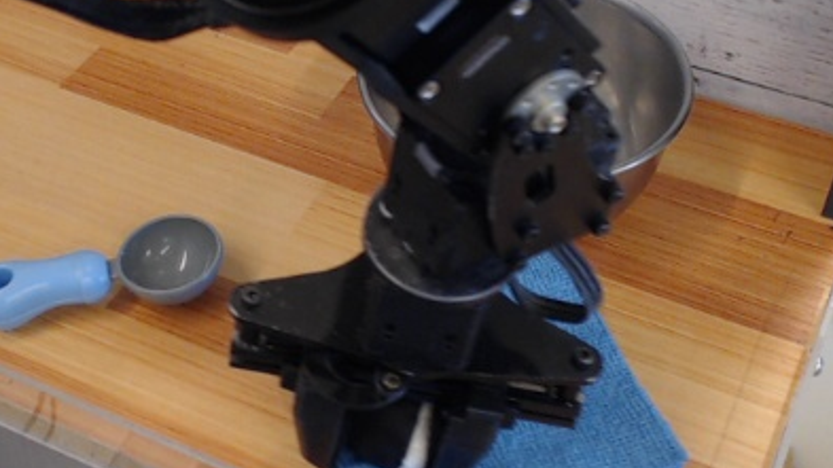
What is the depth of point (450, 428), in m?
0.371
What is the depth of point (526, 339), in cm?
35.4
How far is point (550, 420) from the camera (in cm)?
37.0
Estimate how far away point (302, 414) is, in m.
0.366
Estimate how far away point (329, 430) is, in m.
0.372
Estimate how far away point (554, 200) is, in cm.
28.4
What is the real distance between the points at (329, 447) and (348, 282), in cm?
5.6
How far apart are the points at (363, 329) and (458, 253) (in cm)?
6.1
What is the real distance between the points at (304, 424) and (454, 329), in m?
0.066
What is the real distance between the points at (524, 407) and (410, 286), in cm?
8.0
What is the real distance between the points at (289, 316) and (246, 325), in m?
0.014
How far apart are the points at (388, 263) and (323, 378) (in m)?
0.061
